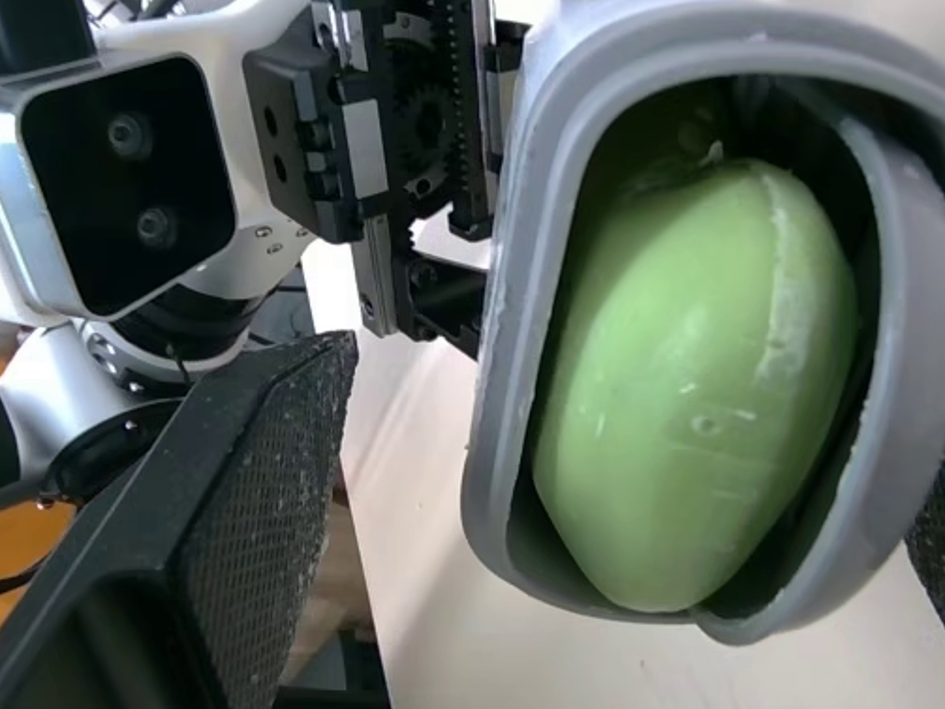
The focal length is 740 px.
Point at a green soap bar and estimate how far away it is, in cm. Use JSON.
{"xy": [701, 354], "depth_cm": 5.8}
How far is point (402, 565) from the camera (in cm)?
29.6
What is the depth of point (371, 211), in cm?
14.6
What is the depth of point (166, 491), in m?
0.060
